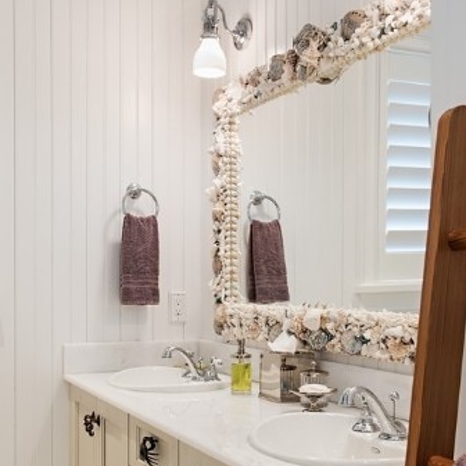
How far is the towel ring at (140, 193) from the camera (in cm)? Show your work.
Opposite edges: (122, 203), (159, 203)
Physical span ≈ 14.4 cm
Apparent span = 159 - 122 = 37 px
Focal length ≈ 720 px
Distance from the camera = focal length × physical span / apparent span = 720 × 14.4 / 37 = 280.2 cm
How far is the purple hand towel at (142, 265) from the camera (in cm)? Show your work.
Opposite edges: (139, 216), (139, 306)
Physical span ≈ 33.6 cm
Apparent span = 306 - 216 = 90 px
Distance from the camera = focal length × physical span / apparent span = 720 × 33.6 / 90 = 268.8 cm
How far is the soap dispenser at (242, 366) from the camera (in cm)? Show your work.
Opposite edges: (241, 340), (241, 394)
Physical span ≈ 17.0 cm
Apparent span = 394 - 340 = 54 px
Distance from the camera = focal length × physical span / apparent span = 720 × 17.0 / 54 = 226.7 cm
